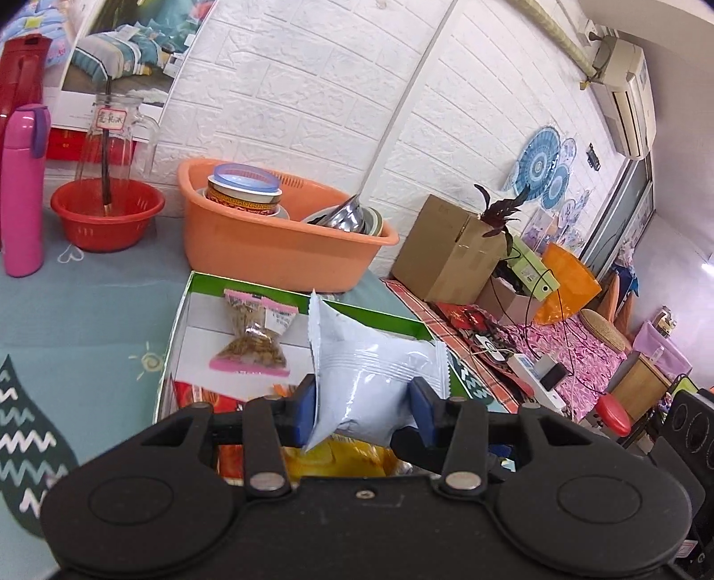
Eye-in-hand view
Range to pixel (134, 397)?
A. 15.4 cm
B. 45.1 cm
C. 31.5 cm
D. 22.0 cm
D. 22.0 cm
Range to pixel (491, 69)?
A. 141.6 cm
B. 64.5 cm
B. 64.5 cm
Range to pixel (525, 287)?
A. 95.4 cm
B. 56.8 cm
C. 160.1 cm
A. 95.4 cm
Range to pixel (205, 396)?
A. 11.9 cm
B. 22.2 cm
B. 22.2 cm
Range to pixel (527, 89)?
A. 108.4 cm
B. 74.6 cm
B. 74.6 cm
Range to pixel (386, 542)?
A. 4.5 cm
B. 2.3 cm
A. 4.5 cm
